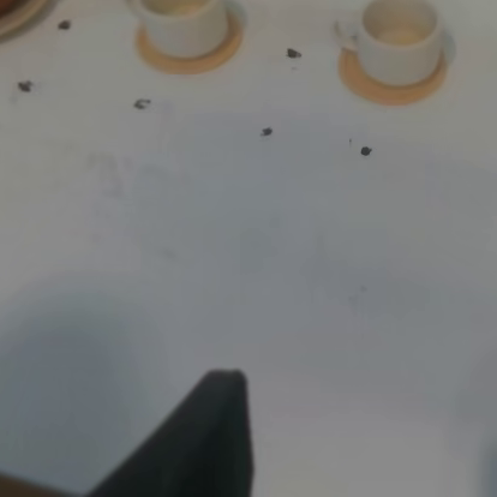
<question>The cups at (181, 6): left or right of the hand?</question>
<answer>left</answer>
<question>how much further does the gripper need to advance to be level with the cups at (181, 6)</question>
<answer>16 in</answer>
